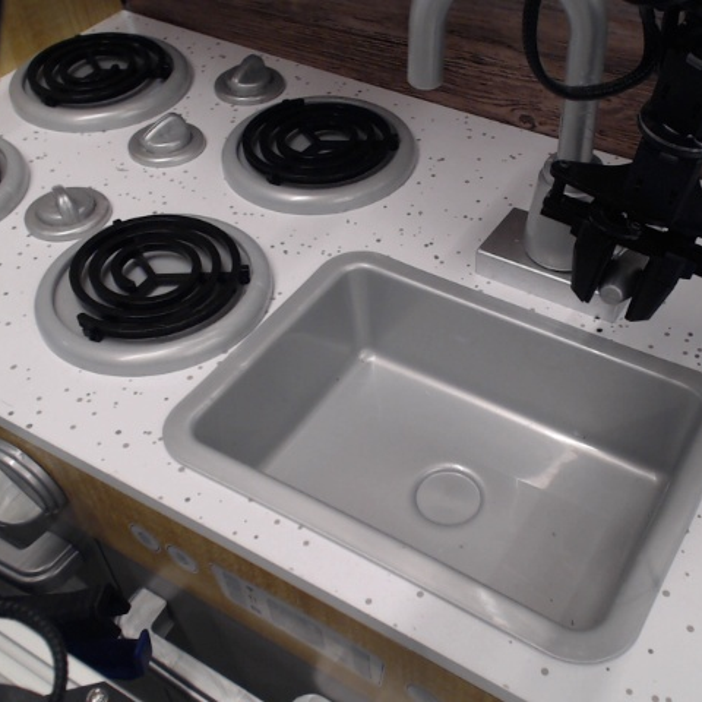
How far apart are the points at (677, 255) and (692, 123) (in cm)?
7.0
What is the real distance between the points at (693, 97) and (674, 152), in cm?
2.4
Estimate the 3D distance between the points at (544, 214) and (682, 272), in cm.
7.4
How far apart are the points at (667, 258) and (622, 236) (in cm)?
2.6
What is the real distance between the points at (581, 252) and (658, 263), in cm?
3.9
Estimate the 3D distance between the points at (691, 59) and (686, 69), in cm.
0.5
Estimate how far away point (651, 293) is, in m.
0.442
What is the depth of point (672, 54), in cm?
36.3
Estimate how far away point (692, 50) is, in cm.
36.1
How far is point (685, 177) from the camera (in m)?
0.393
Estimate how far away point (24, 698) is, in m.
0.260
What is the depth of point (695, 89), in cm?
36.3
